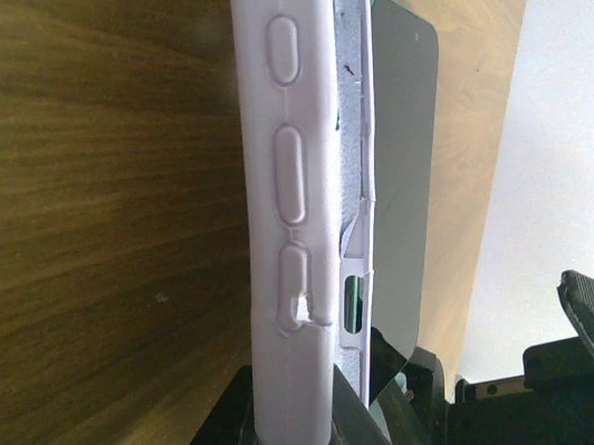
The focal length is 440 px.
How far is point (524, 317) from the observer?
0.672 m

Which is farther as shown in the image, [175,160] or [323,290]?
[175,160]

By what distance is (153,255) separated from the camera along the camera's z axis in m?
0.082

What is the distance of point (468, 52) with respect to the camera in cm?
29.8

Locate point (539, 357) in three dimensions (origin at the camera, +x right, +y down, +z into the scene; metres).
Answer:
(0.120, 0.067, 0.216)

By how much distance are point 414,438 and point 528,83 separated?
55.7 cm

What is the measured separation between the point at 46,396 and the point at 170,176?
4.2 centimetres

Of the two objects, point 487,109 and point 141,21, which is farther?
point 487,109

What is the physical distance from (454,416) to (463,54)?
22.1 centimetres

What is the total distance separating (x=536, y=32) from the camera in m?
0.586

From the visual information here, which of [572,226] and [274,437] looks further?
[572,226]

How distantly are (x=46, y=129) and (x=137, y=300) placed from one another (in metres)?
0.035

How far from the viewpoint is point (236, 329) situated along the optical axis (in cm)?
11.2

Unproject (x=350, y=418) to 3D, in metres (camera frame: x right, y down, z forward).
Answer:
(0.008, 0.030, 0.066)

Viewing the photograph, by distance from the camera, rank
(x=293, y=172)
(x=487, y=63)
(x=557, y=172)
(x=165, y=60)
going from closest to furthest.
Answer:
(x=293, y=172), (x=165, y=60), (x=487, y=63), (x=557, y=172)

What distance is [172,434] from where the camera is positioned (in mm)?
96

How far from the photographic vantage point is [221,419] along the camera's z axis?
0.219 feet

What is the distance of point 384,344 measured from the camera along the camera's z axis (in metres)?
0.178

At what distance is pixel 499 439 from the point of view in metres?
0.208

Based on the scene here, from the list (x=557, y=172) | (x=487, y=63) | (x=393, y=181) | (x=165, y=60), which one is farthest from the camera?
(x=557, y=172)

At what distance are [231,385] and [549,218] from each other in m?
0.661

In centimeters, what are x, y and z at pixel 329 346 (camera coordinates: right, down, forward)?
(0.5, 1.8, 6.2)
